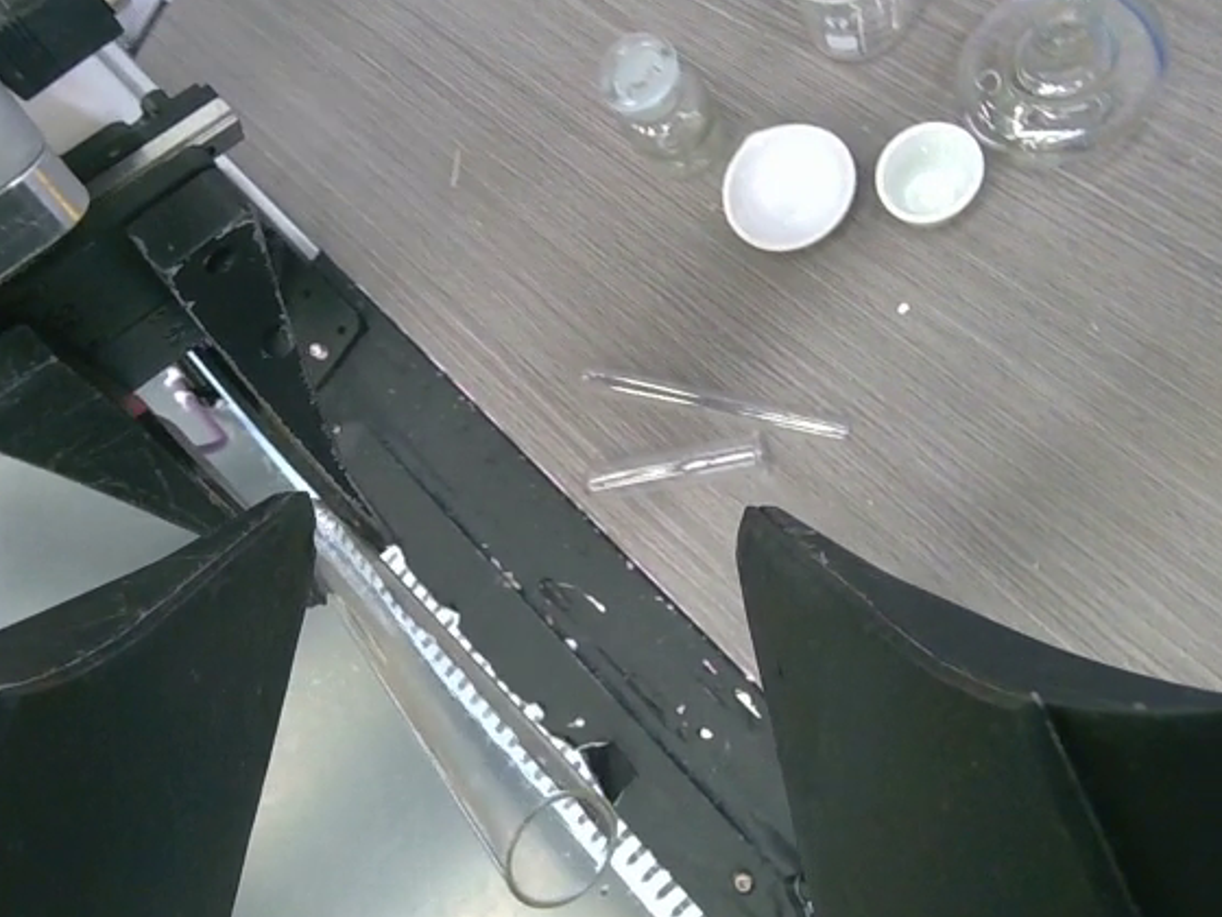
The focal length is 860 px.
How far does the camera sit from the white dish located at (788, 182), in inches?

Around 17.0 in.

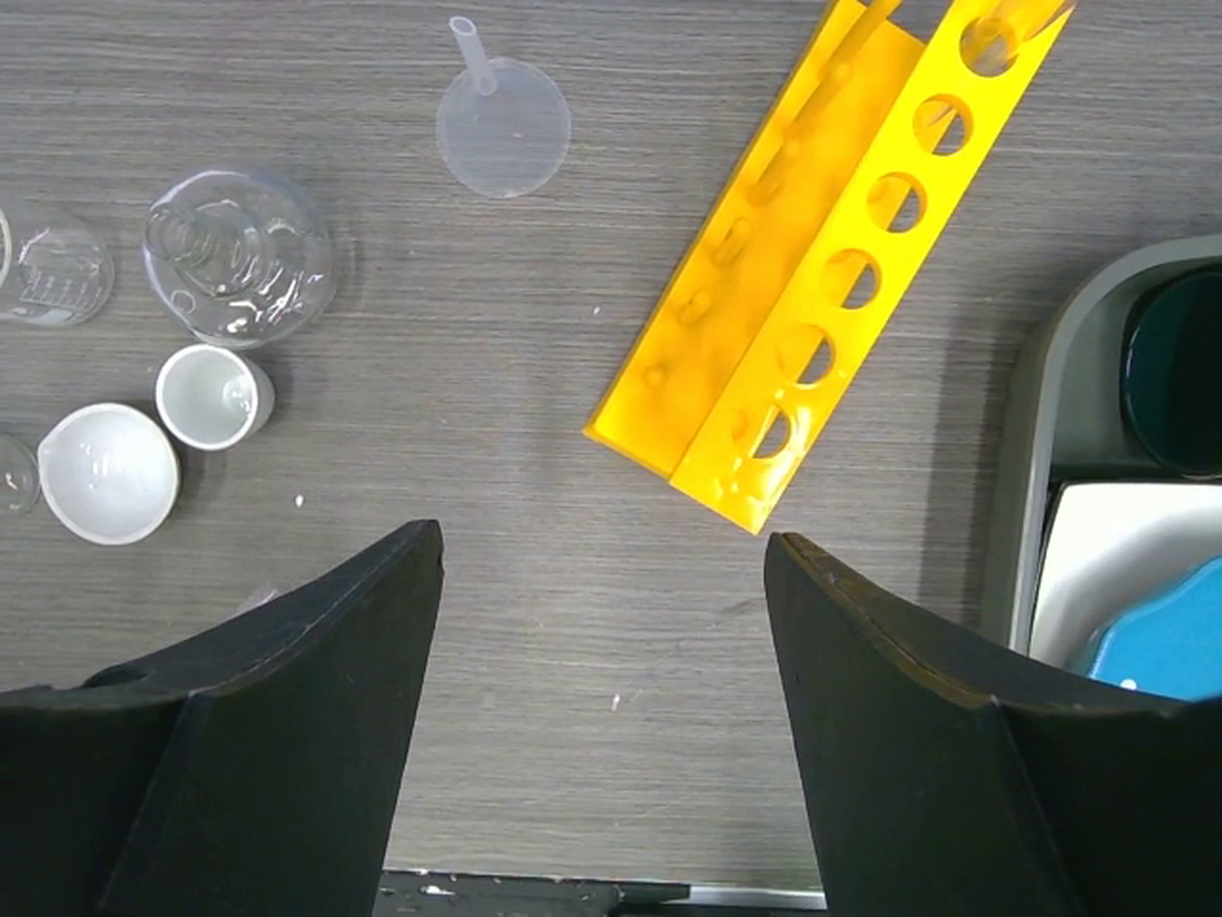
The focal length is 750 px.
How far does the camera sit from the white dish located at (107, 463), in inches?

Around 13.7 in.

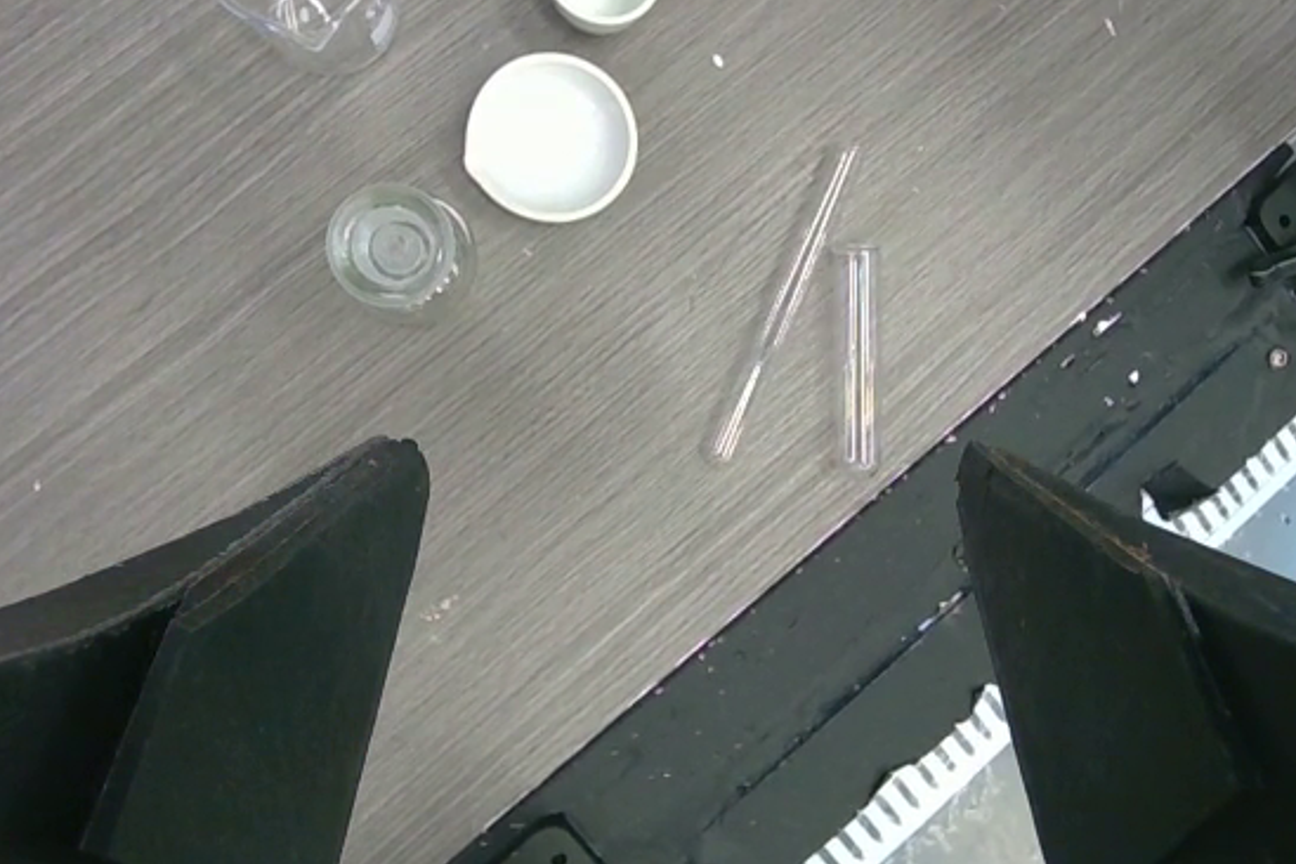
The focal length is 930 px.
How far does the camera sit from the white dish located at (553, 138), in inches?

Around 14.3 in.

